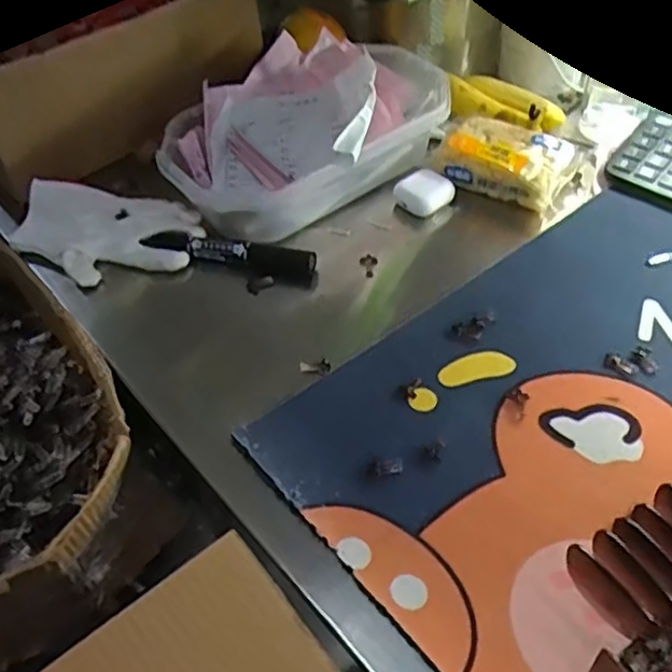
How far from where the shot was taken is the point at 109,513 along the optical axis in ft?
1.624

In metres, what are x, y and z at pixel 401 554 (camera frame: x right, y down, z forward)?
(0.039, 0.129, 0.424)

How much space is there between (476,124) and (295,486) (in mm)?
402

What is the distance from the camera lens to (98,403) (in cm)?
61.6

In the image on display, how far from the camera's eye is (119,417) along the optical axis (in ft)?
1.685

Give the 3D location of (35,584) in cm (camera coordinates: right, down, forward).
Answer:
(-19.1, 15.7, 45.4)

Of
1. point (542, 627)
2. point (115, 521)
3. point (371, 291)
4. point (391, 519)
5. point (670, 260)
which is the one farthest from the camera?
point (371, 291)

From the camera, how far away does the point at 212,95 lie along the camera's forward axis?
684 mm

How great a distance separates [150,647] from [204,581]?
0.041 m

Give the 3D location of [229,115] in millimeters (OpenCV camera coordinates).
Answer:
(-100, -208, 676)

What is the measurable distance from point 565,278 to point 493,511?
22.4 centimetres

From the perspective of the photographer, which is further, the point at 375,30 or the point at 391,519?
the point at 375,30

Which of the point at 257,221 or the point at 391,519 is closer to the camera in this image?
the point at 391,519

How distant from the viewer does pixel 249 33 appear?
796 millimetres

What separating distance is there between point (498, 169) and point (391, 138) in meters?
0.098

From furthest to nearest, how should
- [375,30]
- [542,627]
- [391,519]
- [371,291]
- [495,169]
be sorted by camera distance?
1. [375,30]
2. [371,291]
3. [495,169]
4. [391,519]
5. [542,627]

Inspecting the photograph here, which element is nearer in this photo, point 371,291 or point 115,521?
point 115,521

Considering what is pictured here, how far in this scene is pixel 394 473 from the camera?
46.0 centimetres

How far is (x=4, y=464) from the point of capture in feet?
1.904

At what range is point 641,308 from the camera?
0.544 m

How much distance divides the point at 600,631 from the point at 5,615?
0.361 metres

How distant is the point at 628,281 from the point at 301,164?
29.1 cm

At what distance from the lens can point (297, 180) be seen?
0.593 meters
